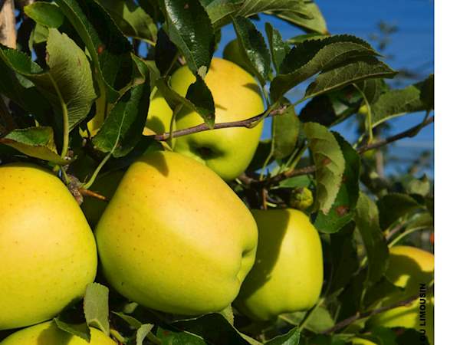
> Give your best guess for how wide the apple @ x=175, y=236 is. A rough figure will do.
Approx. 0.07 m.
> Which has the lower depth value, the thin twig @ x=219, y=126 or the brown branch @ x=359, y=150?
The thin twig.
